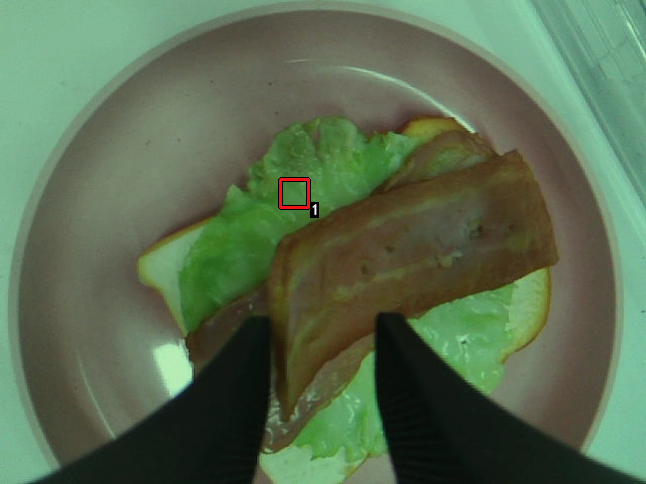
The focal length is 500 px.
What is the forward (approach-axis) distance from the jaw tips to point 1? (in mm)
58
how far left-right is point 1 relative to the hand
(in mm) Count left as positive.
8
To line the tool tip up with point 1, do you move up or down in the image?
up
